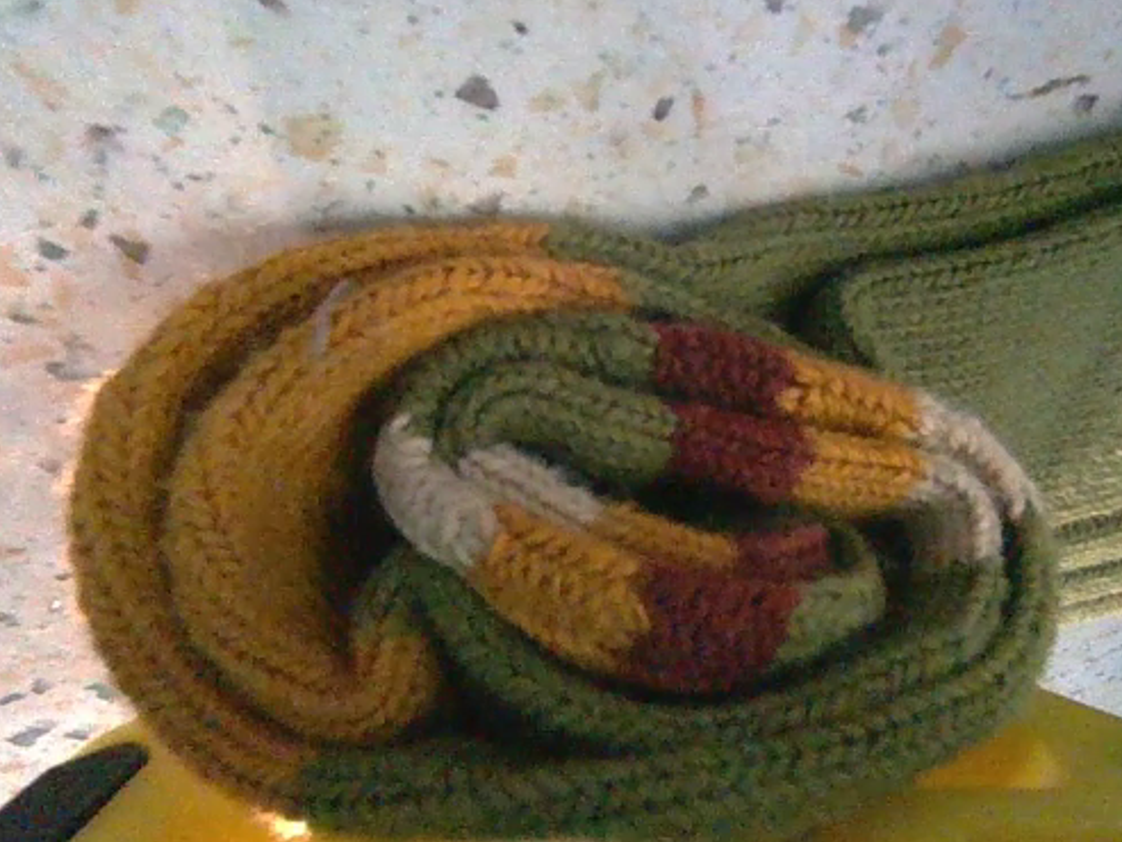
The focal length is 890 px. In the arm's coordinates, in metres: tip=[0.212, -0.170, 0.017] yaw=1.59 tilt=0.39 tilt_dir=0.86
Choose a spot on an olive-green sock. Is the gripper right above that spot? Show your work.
Olive-green sock: at (576, 538)
Spot straight below the gripper: (603, 561)
Gap right in the picture ≈ -0.007 m
Gap up in the picture ≈ 0.039 m
Picture right, in the arm's axes = (cos(yaw), sin(yaw)) = (cos(1.59), sin(1.59)) = (-0.019, 1.000)
Picture up, in the arm's axes = (-sin(yaw), cos(yaw)) = (-1.000, -0.019)
Move = gap right × picture right + gap up × picture up = -0.007 × (-0.019, 1.000) + 0.039 × (-1.000, -0.019) = (-0.039, -0.008) m
New position = tip + move = (0.212, -0.170) + (-0.039, -0.008) = (0.173, -0.178) m
Length of the move = √((-0.039)² + (-0.008)²) = 0.040 m
Lined up (within 0.02 m)? 0.040 ≥ 0.02, so no
